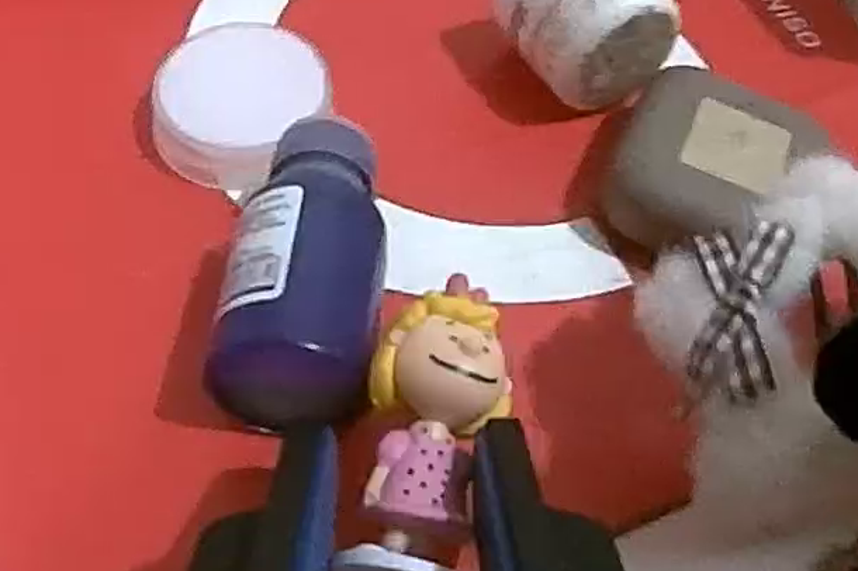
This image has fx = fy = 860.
- With y measured downward from the top of the image, whose center has the higher y number, the white lid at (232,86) or the purple bottle at (296,321)?
= the purple bottle
- Does hugging the left side of the frame give more or less clearance from the white lid than hugging the right side?
= less
- Which of the purple bottle at (296,321) or the white lid would a wiper moving downward from the image's top border reach sooner?
= the white lid
- Would turning the camera left reduce the error in centring the white lid?
= yes
